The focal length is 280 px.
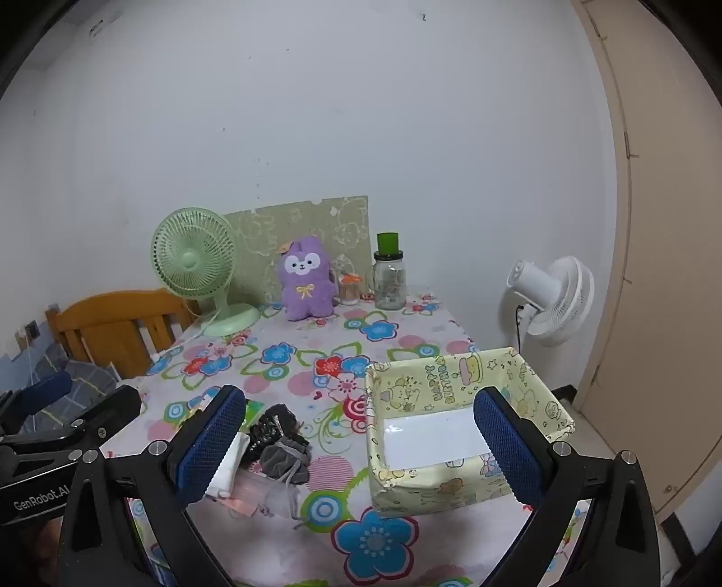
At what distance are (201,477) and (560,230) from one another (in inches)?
44.37

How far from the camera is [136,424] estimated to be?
1.133ft

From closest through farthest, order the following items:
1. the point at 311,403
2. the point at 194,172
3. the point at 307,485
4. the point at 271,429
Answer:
the point at 307,485, the point at 271,429, the point at 311,403, the point at 194,172

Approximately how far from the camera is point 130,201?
2.081ft

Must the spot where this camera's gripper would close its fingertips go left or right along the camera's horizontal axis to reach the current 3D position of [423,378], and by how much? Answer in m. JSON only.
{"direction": "right", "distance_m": 0.079}

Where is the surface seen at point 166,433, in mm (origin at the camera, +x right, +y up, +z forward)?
(-313, -201, 339)

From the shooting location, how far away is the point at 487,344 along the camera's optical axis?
3.125 ft

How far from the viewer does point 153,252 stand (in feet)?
1.661

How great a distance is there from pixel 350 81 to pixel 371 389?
0.786m

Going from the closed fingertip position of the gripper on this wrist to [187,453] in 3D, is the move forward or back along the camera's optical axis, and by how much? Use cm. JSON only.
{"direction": "back", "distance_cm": 6.8}

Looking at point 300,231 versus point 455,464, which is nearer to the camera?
point 455,464

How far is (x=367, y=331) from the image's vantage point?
0.612 metres

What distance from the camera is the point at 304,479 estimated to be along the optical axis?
0.900 ft

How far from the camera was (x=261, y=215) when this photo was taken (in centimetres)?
72.3

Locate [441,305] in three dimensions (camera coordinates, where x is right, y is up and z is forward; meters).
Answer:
(0.216, 0.011, 0.705)

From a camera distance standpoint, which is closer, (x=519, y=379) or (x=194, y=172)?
(x=519, y=379)

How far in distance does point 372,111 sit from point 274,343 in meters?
0.665

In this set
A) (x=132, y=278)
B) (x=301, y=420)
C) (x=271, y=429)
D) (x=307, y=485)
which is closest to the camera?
(x=307, y=485)

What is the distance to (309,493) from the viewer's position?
0.866 feet

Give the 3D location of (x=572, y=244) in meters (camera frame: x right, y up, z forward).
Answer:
(0.820, 0.252, 0.814)

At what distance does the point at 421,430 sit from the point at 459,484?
0.491ft

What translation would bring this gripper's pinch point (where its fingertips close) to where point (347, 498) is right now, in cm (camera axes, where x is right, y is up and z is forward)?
(-1.4, -17.2, 12.7)

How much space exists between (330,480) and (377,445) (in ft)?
0.386

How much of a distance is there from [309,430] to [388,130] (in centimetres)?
74.6

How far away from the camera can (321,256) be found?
2.365 feet

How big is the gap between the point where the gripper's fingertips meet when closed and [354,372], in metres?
0.356
